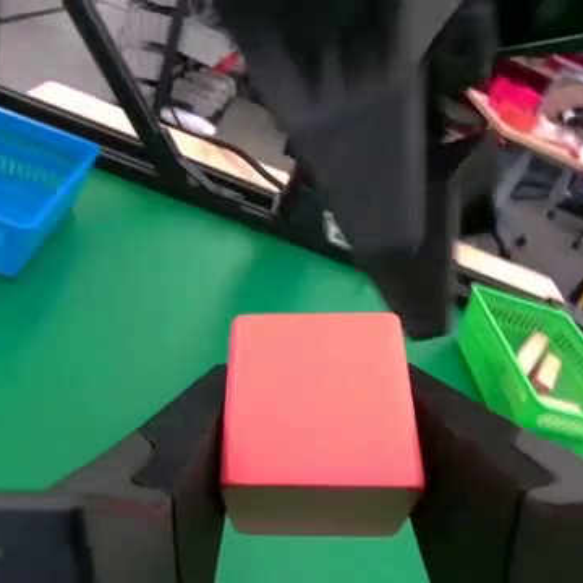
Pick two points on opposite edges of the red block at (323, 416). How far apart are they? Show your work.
Real size ~ 4.1 cm
Edge pixels: (323, 313), (323, 535)
Size in the image = 535 - 313 = 222 px
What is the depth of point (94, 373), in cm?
32.9
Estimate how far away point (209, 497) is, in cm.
7.6
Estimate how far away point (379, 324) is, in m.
0.10
